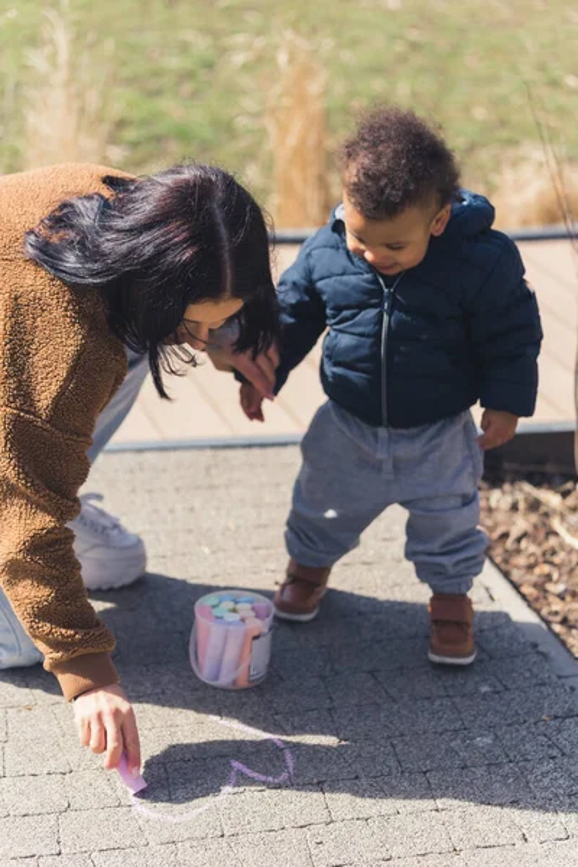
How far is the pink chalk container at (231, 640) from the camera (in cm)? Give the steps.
Edges: (231, 589), (231, 690)
Physical span ≈ 21.7 cm
Span in the image = 690 - 589 = 101 px
Focal length ≈ 1350 px
Depth = focal length * physical span / span in the image = 1350 * 21.7 / 101 = 290.0 cm
